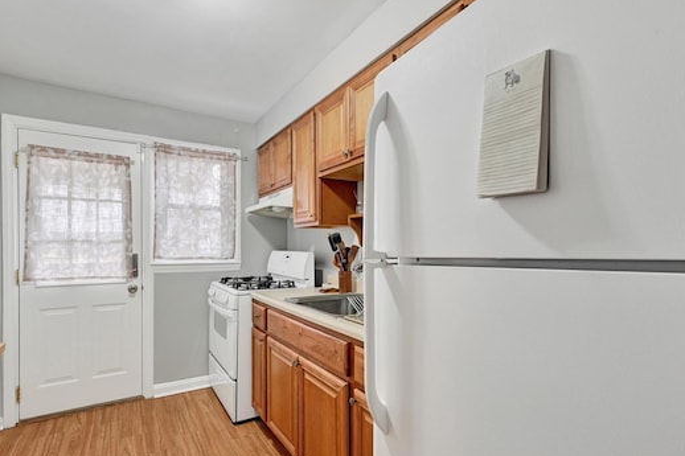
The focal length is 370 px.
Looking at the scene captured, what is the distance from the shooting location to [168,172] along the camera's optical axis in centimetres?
311

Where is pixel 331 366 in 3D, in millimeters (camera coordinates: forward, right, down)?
(1562, -50, 608)

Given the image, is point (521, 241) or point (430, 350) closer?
point (521, 241)

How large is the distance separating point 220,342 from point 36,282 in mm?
1372

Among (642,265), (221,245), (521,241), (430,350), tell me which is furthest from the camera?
(221,245)

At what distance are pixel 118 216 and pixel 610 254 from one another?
3205 millimetres

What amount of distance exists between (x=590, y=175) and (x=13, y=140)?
3393mm

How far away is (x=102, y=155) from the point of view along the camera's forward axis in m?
2.86

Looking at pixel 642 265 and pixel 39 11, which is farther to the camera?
pixel 39 11

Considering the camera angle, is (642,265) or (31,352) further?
(31,352)

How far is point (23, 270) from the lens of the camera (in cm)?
255

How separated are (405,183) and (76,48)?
8.21ft

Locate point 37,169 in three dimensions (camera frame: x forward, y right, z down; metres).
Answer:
(2.63, -2.20, -0.42)

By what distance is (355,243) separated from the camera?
2.63 metres

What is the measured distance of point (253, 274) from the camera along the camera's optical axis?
3.51 meters

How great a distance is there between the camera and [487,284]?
64cm

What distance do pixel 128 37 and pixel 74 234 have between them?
58.9 inches

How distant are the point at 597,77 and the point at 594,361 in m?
0.39

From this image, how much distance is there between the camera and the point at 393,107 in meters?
0.87

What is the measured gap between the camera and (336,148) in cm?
228

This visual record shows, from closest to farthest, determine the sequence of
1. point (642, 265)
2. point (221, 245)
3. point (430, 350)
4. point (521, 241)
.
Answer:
point (642, 265) → point (521, 241) → point (430, 350) → point (221, 245)

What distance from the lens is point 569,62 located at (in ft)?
1.83

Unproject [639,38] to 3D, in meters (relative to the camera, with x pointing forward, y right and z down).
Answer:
(0.49, 0.38, -0.24)
